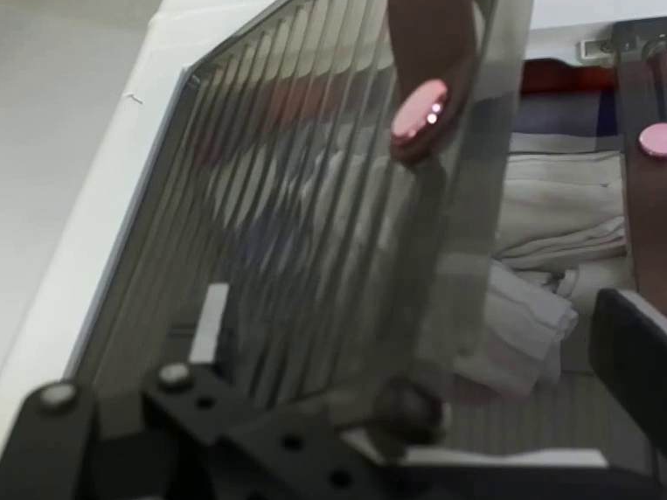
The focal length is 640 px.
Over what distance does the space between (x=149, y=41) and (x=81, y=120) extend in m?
0.53

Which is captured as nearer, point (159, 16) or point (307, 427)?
point (307, 427)

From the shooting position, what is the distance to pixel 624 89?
0.24m

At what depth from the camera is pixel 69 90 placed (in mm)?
870

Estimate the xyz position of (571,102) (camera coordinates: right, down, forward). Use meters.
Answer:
(0.110, -0.069, 0.306)

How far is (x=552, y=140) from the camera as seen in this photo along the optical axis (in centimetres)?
32.2

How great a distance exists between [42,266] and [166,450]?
0.68m

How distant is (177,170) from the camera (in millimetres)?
286

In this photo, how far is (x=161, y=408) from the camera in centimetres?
10.7

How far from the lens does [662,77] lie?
24.3 cm

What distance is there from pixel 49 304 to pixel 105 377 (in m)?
0.05

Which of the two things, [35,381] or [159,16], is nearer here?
[35,381]

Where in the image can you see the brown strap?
(432, 18)

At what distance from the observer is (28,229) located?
0.75m

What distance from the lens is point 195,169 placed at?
11.11 inches

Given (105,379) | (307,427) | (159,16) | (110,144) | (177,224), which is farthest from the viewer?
(159,16)

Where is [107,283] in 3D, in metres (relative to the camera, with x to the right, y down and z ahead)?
(-0.093, 0.014, 0.260)

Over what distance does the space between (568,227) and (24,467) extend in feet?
1.04
